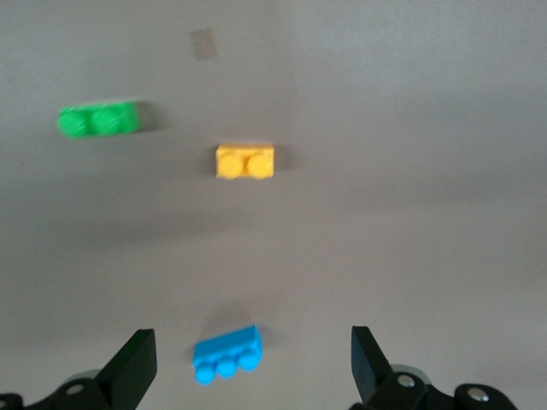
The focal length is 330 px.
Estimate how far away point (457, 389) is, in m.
0.10
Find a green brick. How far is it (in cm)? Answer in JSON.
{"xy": [97, 120], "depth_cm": 32.8}
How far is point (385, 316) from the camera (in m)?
0.50
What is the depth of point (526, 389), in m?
0.59
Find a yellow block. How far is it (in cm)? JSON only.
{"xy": [238, 161], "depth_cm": 35.8}
